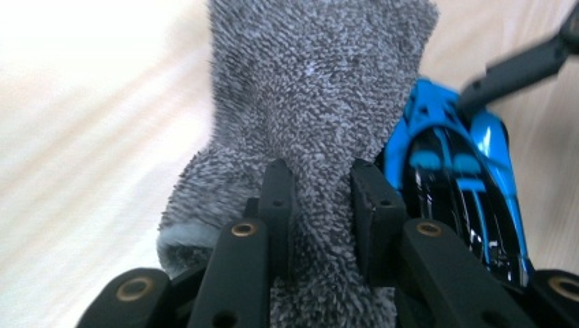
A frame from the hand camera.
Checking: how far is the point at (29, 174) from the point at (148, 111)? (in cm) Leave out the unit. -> 5.5
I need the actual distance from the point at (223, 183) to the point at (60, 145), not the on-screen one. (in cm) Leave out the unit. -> 8.8
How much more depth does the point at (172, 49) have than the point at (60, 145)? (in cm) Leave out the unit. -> 2.5
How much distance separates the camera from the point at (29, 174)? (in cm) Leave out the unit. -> 12.5
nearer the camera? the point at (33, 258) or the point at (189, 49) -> point at (33, 258)
